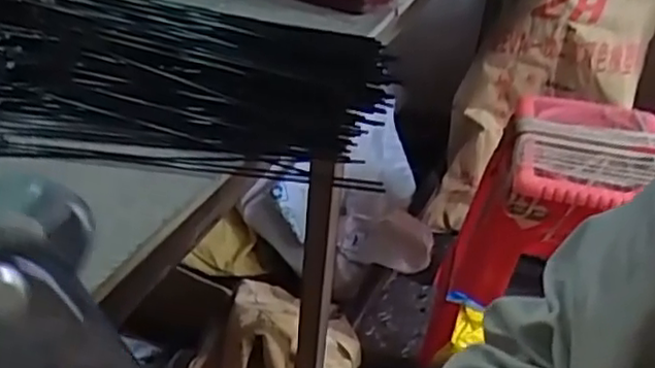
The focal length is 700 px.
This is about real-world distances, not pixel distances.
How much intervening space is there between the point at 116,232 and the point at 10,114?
19.9 centimetres

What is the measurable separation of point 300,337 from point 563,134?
1.859 ft

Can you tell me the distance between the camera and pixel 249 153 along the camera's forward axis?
555 mm

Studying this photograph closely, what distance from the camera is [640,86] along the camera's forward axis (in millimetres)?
1496

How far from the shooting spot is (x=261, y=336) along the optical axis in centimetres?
107.9

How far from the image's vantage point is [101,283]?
42.2 centimetres

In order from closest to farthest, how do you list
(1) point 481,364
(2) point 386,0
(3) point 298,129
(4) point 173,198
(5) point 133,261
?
(1) point 481,364, (5) point 133,261, (4) point 173,198, (3) point 298,129, (2) point 386,0

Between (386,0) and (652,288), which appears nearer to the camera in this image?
(652,288)

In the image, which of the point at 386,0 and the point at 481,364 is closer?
the point at 481,364

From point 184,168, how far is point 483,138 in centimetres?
121.5

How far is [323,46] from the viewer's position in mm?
638

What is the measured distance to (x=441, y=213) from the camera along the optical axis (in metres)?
1.809

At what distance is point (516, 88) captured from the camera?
5.084 ft

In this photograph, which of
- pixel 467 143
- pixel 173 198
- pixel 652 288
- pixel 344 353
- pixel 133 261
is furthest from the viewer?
pixel 467 143

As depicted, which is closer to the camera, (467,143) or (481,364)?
(481,364)

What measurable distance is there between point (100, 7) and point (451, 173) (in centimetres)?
122.1

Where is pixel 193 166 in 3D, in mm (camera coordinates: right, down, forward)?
(-107, -14, 543)

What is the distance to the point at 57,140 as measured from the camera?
0.560m

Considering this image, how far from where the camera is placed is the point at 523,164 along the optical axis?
115.2cm

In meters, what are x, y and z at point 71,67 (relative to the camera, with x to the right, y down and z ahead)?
(-0.233, -0.106, 0.616)

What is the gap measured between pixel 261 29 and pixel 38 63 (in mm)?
207

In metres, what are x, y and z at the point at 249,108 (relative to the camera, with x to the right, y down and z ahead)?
(-0.066, -0.061, 0.570)

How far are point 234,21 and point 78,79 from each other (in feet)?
0.510
